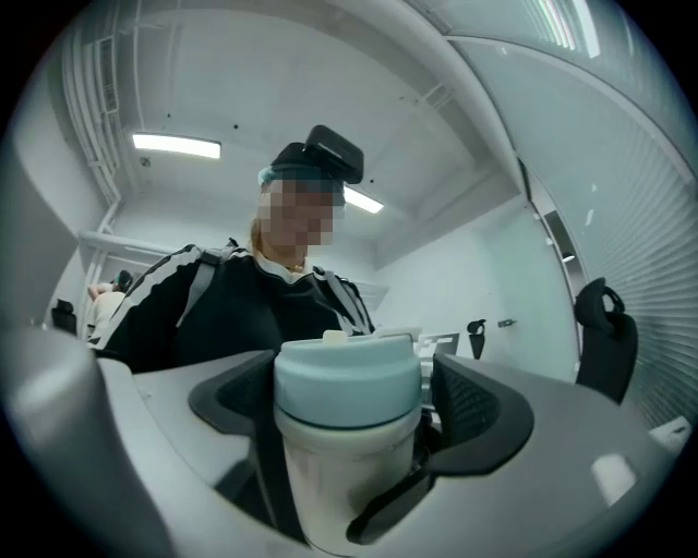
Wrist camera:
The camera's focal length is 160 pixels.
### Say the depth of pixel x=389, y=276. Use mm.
3391

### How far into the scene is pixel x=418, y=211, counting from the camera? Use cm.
297

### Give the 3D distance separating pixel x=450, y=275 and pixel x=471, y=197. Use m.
1.24

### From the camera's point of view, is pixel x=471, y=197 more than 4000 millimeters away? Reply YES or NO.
NO

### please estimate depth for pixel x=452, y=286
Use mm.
2209

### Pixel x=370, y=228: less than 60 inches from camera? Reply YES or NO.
NO

